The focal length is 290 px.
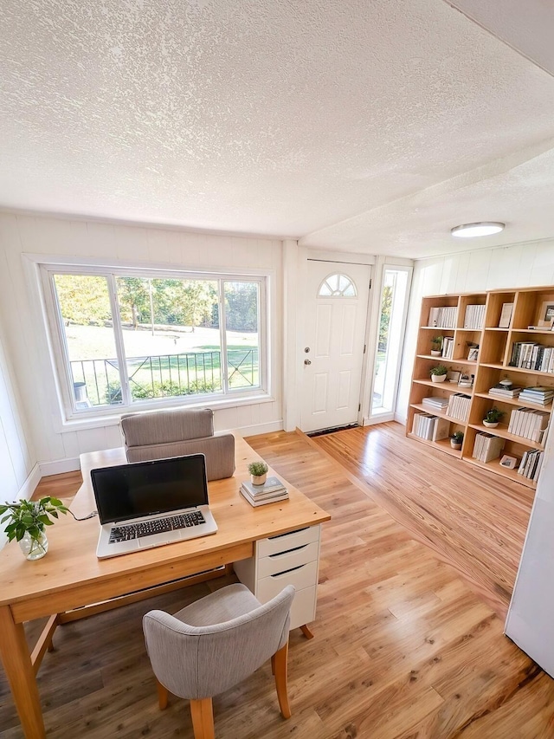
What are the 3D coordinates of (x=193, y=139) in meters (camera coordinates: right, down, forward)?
(-0.37, -1.02, 1.28)

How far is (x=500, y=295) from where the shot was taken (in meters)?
2.88

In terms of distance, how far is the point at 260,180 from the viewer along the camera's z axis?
168 centimetres

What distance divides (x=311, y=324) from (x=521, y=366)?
2141 mm

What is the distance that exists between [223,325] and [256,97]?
2422 millimetres

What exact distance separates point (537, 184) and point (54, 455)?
4149mm

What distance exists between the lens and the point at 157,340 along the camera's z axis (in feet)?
10.2

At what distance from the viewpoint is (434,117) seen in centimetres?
109

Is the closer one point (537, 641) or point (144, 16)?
point (144, 16)

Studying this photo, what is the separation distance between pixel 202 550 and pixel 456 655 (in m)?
1.38

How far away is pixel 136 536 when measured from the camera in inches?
45.8

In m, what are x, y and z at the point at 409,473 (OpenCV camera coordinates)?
(1.36, 1.06, 2.96)

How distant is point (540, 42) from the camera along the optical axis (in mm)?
739

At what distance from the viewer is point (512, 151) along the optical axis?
4.35 feet

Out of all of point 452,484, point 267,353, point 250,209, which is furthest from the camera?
point 267,353

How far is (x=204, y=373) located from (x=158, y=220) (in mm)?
1626

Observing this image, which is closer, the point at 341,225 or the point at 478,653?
the point at 478,653

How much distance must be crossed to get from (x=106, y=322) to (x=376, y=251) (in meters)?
3.11

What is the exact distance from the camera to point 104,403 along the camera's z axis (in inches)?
118

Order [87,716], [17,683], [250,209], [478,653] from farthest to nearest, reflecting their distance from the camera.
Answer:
[250,209] → [478,653] → [87,716] → [17,683]

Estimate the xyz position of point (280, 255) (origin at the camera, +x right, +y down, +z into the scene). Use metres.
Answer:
(0.04, -1.31, 3.32)

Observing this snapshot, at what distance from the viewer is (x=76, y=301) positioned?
273cm

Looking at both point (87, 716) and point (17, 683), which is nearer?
point (17, 683)
